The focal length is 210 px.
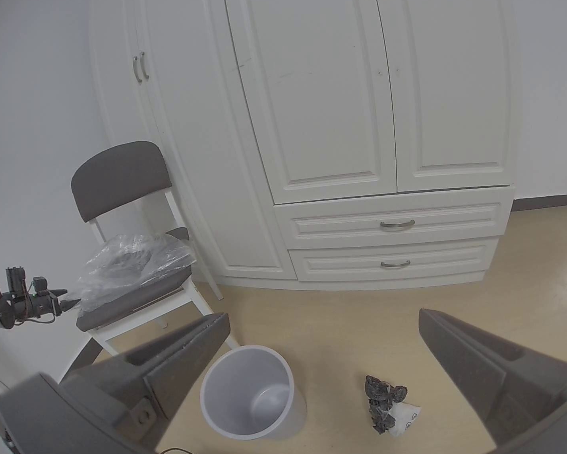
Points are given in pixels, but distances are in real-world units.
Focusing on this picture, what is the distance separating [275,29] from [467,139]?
0.599 metres

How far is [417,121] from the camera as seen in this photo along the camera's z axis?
0.419m

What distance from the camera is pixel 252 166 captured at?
25.53 inches

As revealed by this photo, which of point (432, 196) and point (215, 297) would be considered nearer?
point (432, 196)

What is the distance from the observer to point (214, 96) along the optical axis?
0.558 m

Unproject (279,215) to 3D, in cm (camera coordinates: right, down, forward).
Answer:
(-1.4, -3.8, 70.8)

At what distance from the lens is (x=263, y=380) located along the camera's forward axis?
1.821 feet

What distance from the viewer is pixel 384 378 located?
1.643ft

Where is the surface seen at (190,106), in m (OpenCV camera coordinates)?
(-0.321, -0.387, 0.598)

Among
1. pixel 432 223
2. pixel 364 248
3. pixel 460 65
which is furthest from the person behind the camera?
pixel 364 248

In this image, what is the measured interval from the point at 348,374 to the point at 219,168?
31.35 inches

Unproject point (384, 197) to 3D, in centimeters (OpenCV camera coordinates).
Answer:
(29.5, -8.6, 55.2)

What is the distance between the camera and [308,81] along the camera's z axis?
45.9cm

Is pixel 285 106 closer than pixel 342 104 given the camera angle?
No

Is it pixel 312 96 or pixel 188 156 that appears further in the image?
pixel 188 156

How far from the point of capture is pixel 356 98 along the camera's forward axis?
0.445 metres

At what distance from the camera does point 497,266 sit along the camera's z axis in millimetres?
617

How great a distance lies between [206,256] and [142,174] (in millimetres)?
475

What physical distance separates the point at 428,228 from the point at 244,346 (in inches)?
25.11

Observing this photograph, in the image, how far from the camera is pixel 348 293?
0.833 m

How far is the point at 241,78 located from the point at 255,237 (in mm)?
552

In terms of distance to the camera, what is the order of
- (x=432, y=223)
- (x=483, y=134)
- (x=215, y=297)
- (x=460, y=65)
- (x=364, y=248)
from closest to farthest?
(x=460, y=65) < (x=483, y=134) < (x=432, y=223) < (x=364, y=248) < (x=215, y=297)

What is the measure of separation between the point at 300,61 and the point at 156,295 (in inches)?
27.19
